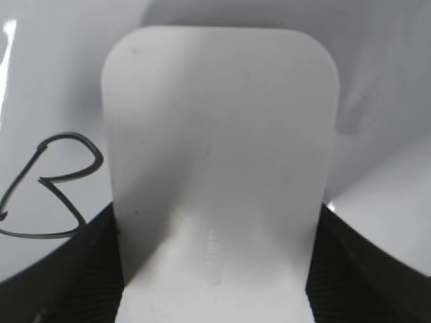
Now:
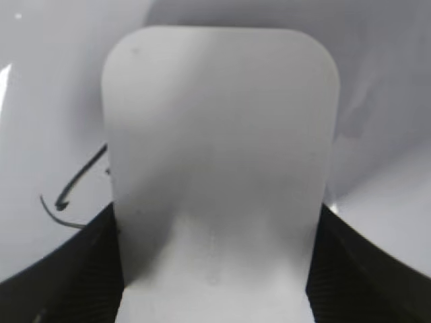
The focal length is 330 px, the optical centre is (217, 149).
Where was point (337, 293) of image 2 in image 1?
on the gripper
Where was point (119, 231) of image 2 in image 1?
on the gripper
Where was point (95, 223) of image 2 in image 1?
on the gripper
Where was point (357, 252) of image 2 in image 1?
on the gripper
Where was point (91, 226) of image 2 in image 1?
on the gripper
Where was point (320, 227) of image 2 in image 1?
on the gripper
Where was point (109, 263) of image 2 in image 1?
on the gripper
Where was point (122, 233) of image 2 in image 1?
on the gripper
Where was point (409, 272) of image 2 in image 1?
on the gripper
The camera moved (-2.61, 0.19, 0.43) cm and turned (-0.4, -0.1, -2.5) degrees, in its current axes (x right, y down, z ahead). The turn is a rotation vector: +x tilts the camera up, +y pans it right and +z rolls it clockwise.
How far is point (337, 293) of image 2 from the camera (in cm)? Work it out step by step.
In image 1: it moves with the camera, so can't triangulate
Depth ≈ 8.6 cm
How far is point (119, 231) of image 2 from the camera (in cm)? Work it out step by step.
In image 1: it moves with the camera, so can't triangulate
Depth ≈ 10.0 cm
